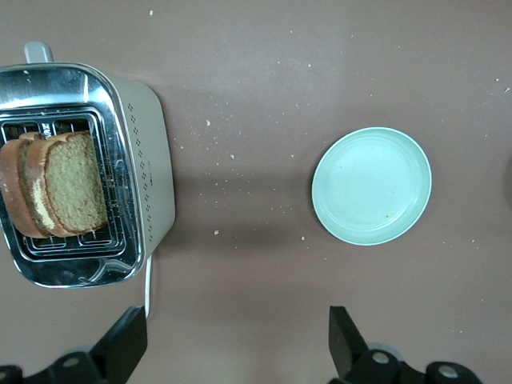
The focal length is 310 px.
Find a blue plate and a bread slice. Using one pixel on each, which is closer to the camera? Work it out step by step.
Blue plate: pixel (372, 180), depth ≈ 52.3 cm
Bread slice: pixel (61, 172), depth ≈ 30.1 cm
Depths: 30.1 < 52.3
Answer: bread slice
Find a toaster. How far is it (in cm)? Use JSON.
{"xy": [49, 98], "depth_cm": 30.8}
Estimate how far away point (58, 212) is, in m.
0.30
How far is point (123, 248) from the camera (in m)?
0.35
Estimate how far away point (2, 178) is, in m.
0.29
